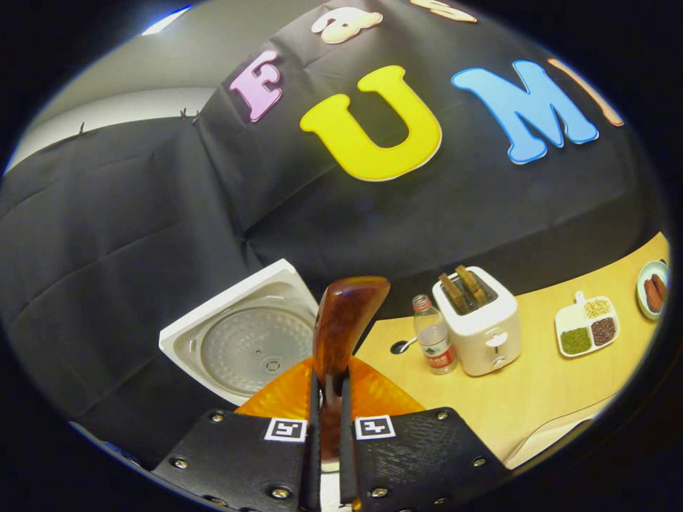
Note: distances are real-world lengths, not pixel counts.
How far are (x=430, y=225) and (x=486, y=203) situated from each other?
0.16m

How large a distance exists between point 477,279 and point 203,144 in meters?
1.15

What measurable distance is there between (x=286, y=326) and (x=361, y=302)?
9.94 inches

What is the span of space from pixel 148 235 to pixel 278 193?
0.66m

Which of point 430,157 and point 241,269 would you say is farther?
point 241,269

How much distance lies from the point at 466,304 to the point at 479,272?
126 millimetres

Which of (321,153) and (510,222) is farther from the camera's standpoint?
(321,153)

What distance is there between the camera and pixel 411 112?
0.42m

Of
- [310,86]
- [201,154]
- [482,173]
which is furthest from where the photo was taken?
[201,154]

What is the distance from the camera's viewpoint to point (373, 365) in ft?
1.81

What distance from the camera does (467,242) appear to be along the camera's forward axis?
19.75 inches

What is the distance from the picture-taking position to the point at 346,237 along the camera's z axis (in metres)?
0.65

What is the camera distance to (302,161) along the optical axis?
0.60 metres

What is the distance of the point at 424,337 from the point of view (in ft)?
1.26

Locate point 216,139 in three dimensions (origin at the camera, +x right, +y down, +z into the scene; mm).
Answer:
(-508, -556, 731)

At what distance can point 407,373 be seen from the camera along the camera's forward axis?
46.3 cm

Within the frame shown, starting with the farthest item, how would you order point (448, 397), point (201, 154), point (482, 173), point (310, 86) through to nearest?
point (201, 154) → point (310, 86) → point (482, 173) → point (448, 397)

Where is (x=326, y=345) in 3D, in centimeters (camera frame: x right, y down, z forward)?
(-0.6, 4.5, 9.4)

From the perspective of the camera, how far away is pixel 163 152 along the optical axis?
89.2cm

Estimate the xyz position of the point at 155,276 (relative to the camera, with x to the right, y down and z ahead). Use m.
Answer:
(-0.783, 0.098, 0.728)

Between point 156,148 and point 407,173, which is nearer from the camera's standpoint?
point 407,173

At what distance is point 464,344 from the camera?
1.081ft

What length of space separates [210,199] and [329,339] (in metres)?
1.01
